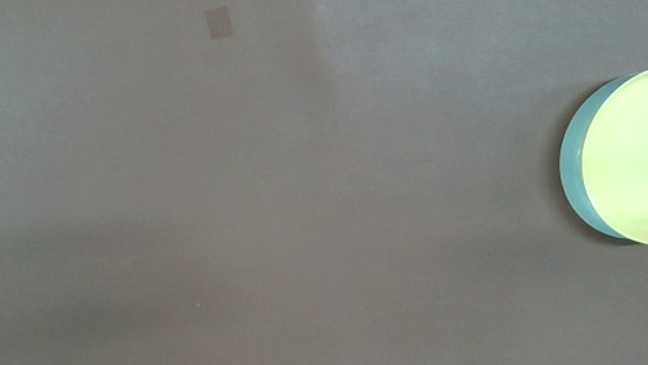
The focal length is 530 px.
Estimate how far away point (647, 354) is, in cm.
60.3
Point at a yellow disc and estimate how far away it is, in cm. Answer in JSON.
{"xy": [636, 153], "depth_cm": 54.8}
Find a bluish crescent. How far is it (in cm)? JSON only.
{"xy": [573, 161], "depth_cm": 55.3}
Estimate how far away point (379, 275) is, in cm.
59.0
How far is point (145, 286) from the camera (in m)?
0.594
